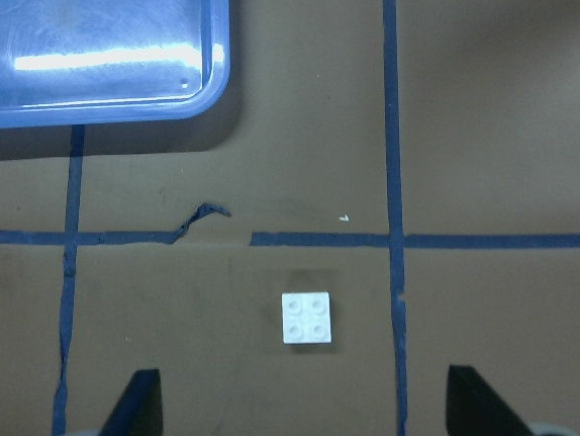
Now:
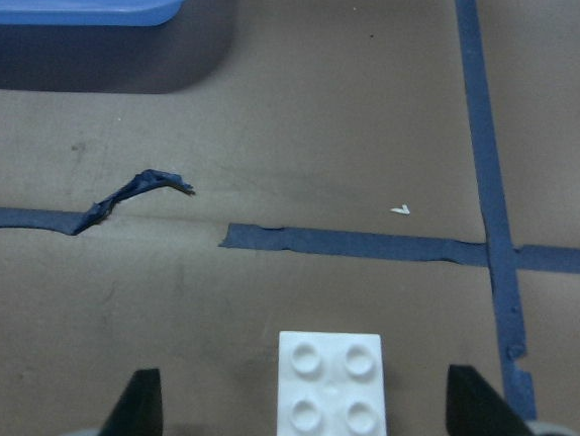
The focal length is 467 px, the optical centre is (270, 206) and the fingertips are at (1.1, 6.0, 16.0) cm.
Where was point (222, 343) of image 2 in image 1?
[254, 296]
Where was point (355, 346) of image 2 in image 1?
[316, 300]
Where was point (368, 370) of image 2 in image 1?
[322, 310]
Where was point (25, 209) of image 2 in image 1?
[141, 231]
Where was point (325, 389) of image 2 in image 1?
[303, 319]
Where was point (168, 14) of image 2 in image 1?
[204, 112]
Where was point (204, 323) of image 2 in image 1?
[244, 287]
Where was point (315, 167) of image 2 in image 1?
[297, 194]
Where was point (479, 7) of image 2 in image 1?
[399, 67]
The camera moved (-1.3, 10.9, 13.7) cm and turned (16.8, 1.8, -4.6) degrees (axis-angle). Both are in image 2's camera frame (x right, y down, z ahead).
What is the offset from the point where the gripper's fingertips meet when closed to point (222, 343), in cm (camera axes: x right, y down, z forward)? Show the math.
In image 1: (254, 296)
Lens distortion: small
Without the rotation = (254, 296) rotated by (-16.8, -1.8, 4.6) degrees = (223, 449)
Shift in y = 449 - 343 = 106 px
Pixels from centre = 449 - 206 = 243 px
Depth = (focal length * move down - pixels from centre * move ahead) / shift = (467 * 10.9 - 243 * 13.7) / 106 = (5090.3 - 3329.1) / 106 = 1761.2 / 106 = 16.6 cm
Right of the camera = (x - centre x) * depth / focal length = (222 - 270) * 16.6 / 467 = -1.7 cm
Down from the camera = (y - centre y) * depth / focal length = (343 - 206) * 16.6 / 467 = 4.9 cm
Offset = (right, down, depth) - fingertips = (-1.7, 4.9, 16.6) - (1.1, 6.0, 16.0) = (-2.8, -1.1, 0.6) cm
Between the fingers? maybe
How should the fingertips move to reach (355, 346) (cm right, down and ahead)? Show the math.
In image 1: (316, 300)
Lens distortion: small
Without the rotation = (316, 300) rotated by (-16.8, -1.8, 4.6) degrees = (291, 459)
Shift in y = 459 - 346 = 113 px
Pixels from centre = 459 - 206 = 253 px
Depth = (focal length * move down - pixels from centre * move ahead) / shift = (467 * 10.9 - 253 * 13.7) / 113 = (5090.3 - 3466.1) / 113 = 1624.2 / 113 = 14.4 cm
Right of the camera = (x - centre x) * depth / focal length = (355 - 270) * 14.4 / 467 = 2.6 cm
Down from the camera = (y - centre y) * depth / focal length = (346 - 206) * 14.4 / 467 = 4.3 cm
Offset = (right, down, depth) - fingertips = (2.6, 4.3, 14.4) - (1.1, 6.0, 16.0) = (1.5, -1.7, -1.6) cm
Between the fingers? no
